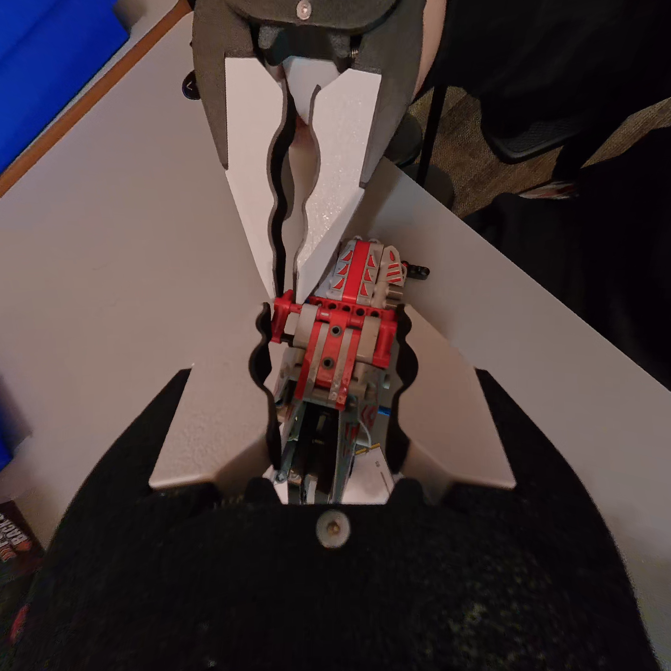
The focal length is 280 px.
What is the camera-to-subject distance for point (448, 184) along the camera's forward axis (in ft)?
3.130

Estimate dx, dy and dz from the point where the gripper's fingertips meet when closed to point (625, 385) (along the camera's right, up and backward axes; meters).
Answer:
(0.200, -0.049, -0.042)

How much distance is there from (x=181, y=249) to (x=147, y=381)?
123 mm

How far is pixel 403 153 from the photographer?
3.191ft

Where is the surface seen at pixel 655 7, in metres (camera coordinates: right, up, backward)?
(0.208, 0.214, -0.184)

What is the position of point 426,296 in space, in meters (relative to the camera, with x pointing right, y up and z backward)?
(0.072, 0.031, -0.223)

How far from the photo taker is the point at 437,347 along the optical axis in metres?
0.103

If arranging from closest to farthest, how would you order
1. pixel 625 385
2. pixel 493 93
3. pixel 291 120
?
pixel 291 120 < pixel 625 385 < pixel 493 93

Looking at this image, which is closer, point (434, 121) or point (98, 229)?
point (98, 229)

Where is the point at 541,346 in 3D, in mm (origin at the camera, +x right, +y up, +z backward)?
(151, -8, -206)

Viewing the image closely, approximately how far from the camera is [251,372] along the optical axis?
90 mm

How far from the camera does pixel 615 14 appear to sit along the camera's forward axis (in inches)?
7.32

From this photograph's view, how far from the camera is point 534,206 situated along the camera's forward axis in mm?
311

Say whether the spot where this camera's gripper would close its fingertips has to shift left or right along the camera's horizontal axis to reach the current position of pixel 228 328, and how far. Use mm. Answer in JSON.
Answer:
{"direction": "left", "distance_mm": 93}

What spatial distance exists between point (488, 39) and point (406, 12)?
0.140 metres

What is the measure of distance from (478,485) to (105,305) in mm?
324

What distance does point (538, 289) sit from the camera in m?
0.211

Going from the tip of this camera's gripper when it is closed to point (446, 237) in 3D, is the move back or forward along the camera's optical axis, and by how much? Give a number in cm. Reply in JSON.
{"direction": "forward", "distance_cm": 7.4}

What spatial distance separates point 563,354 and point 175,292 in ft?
1.046

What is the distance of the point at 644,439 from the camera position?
189mm

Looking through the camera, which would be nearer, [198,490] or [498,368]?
[198,490]

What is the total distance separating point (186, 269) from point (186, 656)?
0.269m

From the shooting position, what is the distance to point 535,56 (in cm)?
20.4

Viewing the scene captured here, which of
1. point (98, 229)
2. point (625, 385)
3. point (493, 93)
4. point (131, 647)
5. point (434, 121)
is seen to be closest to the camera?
point (131, 647)

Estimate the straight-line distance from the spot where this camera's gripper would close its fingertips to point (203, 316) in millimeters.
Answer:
151

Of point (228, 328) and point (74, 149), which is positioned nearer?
point (228, 328)

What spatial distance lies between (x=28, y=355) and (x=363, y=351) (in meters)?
0.334
